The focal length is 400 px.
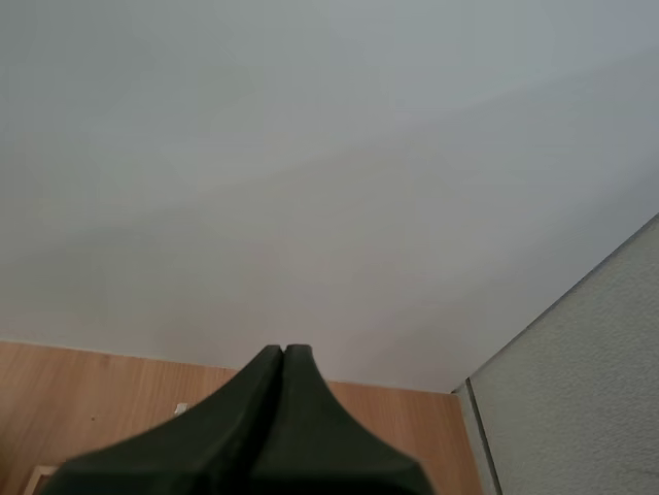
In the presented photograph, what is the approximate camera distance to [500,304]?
0.494 meters

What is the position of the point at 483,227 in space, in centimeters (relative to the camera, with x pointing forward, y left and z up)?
(39.6, -15.0, 2.4)

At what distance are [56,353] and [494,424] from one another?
0.617 meters

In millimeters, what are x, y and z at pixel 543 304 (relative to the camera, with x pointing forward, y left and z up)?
(498, -265, -67)

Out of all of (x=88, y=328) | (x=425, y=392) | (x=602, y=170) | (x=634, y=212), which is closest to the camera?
(x=602, y=170)

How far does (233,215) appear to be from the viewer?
373mm

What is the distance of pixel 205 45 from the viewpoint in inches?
10.40

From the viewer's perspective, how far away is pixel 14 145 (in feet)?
1.026

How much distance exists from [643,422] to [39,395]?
0.668m

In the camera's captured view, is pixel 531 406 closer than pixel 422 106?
No

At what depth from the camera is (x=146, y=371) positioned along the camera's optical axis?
545 mm

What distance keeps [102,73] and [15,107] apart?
0.076 metres

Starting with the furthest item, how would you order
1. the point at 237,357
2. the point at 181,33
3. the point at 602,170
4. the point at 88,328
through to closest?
1. the point at 237,357
2. the point at 88,328
3. the point at 602,170
4. the point at 181,33

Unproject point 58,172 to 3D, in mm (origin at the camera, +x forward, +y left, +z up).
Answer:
(333, 231, 66)

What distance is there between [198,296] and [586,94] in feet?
1.377

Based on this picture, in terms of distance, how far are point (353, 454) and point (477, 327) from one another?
51.5 centimetres

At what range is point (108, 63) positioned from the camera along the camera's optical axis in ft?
0.886

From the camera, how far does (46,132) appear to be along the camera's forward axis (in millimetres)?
305

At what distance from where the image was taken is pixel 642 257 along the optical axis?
1.314ft

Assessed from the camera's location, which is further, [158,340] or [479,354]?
[479,354]

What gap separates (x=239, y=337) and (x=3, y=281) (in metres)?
0.268

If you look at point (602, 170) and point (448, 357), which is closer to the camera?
point (602, 170)

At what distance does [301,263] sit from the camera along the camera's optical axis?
425mm
